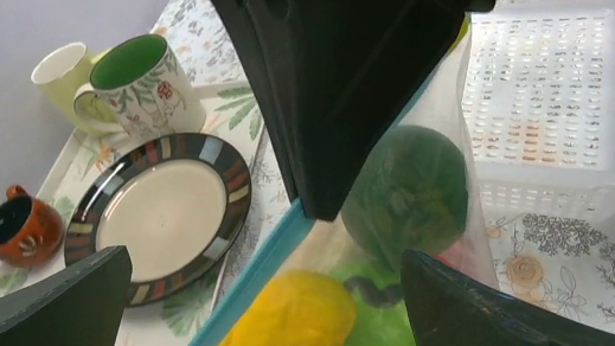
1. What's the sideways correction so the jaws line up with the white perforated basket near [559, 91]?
11.5 inches to the right
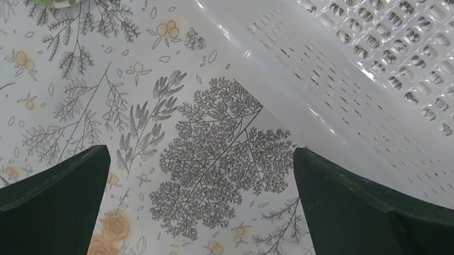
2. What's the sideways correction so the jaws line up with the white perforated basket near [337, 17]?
3.7 inches to the right
